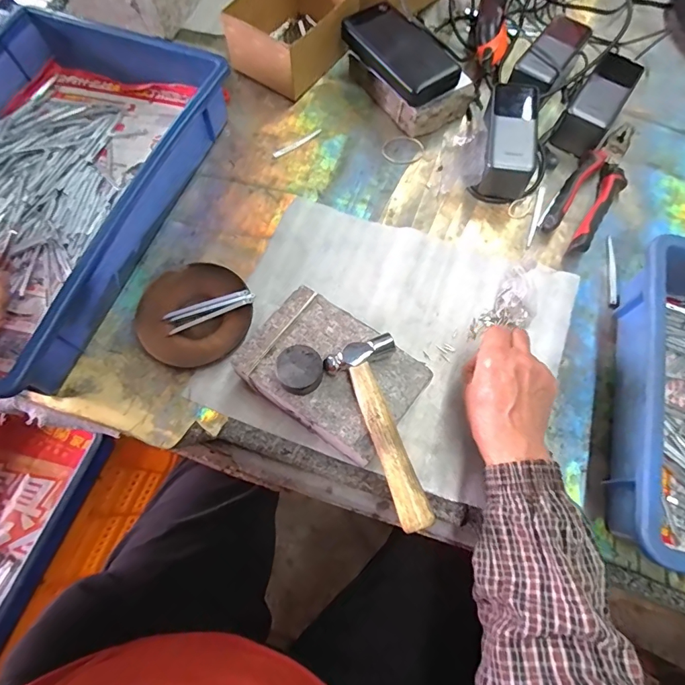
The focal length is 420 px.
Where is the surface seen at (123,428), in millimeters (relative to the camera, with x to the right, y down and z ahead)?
(-210, 82, 406)

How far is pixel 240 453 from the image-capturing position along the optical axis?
1.320 ft

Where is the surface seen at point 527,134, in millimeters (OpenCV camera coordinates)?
(208, -233, 476)

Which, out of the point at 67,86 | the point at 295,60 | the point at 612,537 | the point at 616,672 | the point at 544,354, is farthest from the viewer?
the point at 67,86

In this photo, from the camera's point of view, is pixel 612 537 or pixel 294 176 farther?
pixel 294 176

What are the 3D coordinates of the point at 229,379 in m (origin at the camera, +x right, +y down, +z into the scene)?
(-0.114, 0.037, 0.427)

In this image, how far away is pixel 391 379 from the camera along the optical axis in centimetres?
36.5

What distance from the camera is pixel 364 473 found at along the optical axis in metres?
0.388

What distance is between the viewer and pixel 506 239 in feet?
1.609

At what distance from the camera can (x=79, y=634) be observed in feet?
1.207

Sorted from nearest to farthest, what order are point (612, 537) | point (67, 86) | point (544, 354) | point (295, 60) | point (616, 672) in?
point (616, 672) → point (612, 537) → point (544, 354) → point (295, 60) → point (67, 86)

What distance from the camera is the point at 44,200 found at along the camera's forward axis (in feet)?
1.600

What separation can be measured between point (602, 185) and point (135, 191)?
52.4 centimetres

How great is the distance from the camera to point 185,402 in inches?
16.32

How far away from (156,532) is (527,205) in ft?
1.795

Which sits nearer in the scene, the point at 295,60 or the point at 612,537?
the point at 612,537

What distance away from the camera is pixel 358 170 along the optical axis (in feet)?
1.714

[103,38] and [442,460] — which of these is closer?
[442,460]

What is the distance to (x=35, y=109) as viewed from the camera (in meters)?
0.545

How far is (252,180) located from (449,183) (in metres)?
0.240

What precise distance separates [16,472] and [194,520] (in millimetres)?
417

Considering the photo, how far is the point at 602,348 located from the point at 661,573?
208 mm

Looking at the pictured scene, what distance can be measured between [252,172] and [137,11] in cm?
28.3
